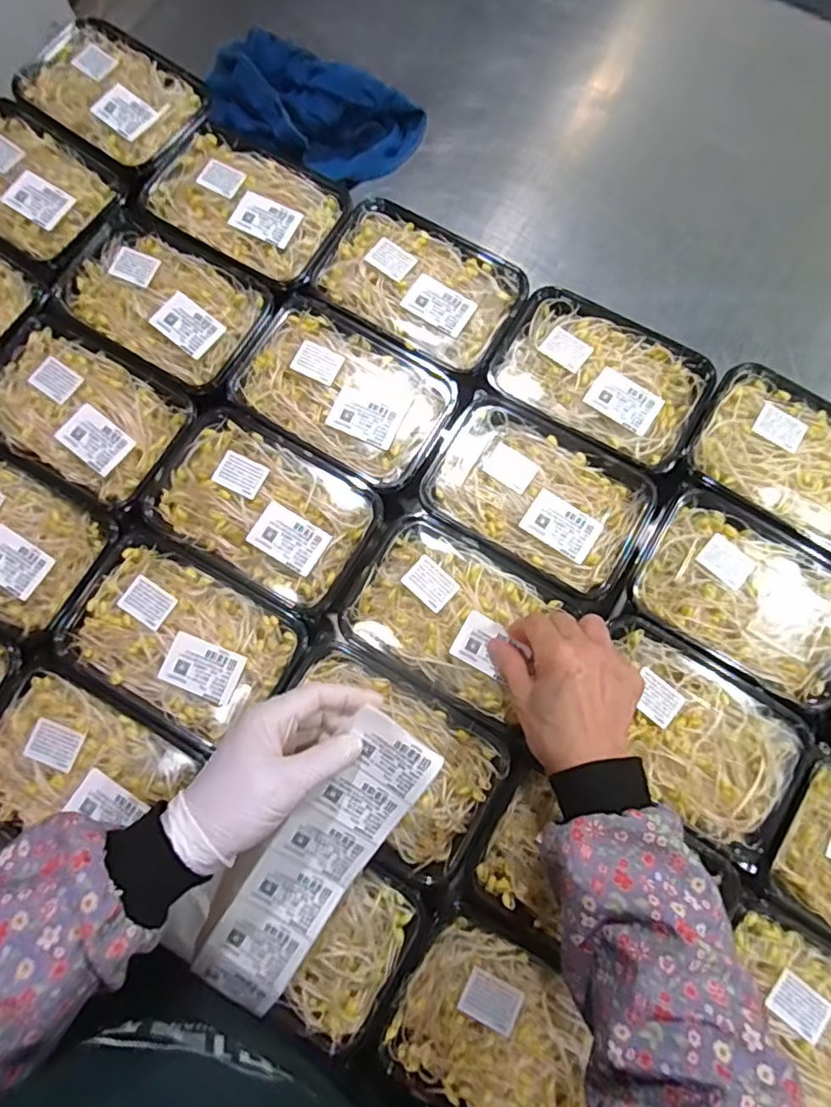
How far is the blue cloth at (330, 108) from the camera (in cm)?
62.9
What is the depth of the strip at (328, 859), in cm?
40.2
